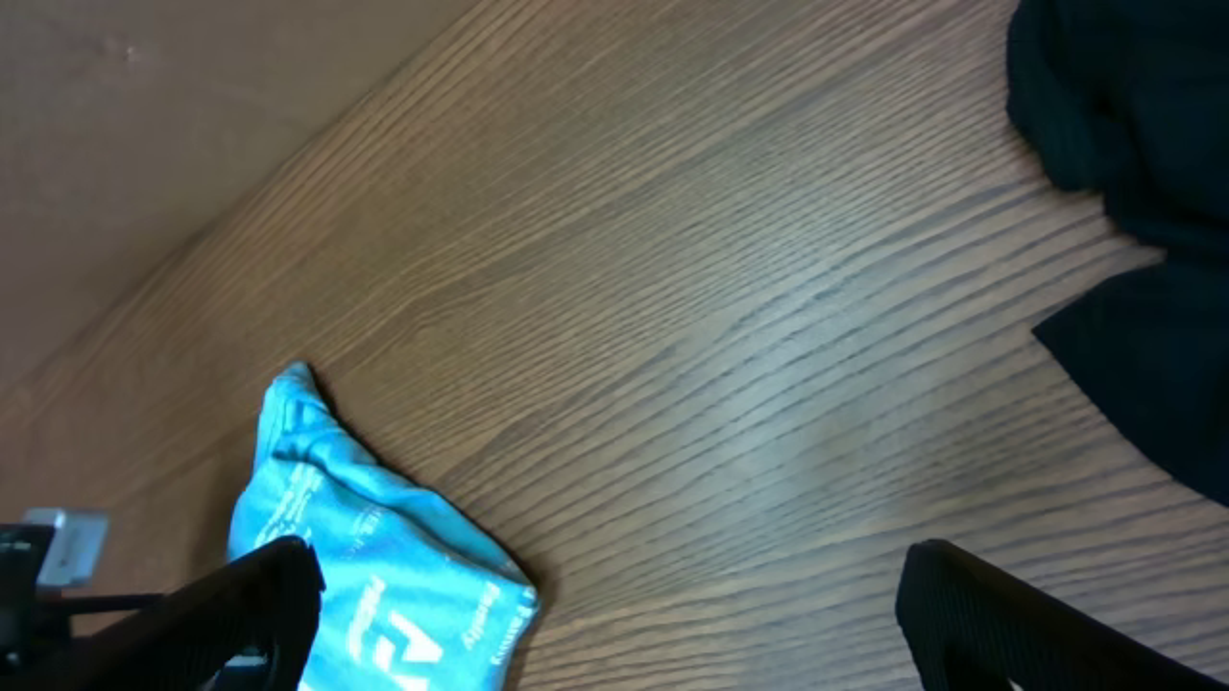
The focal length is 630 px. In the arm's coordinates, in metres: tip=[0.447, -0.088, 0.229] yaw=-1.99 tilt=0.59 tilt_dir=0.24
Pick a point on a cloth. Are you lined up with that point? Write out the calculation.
Cloth: pixel (429, 601)
Where the gripper would land: (790, 426)
Error right in the picture ≈ -0.202 m
Error up in the picture ≈ -0.109 m
Picture right, in the arm's axes = (cos(yaw), sin(yaw)) = (cos(-1.99), sin(-1.99)) = (-0.407, -0.913)
Picture up, in the arm's axes = (-sin(yaw), cos(yaw)) = (0.913, -0.407)
Move = error right × picture right + error up × picture up = -0.202 × (-0.407, -0.913) + (-0.109) × (0.913, -0.407) = (-0.017, 0.229) m
Target = tip + move = (0.447, -0.088) + (-0.017, 0.229) = (0.430, 0.141) m
Distance to move = √((-0.017)² + 0.229²) = 0.230 m
Lined up (within 0.02 m)? 0.230 ≥ 0.02, so no
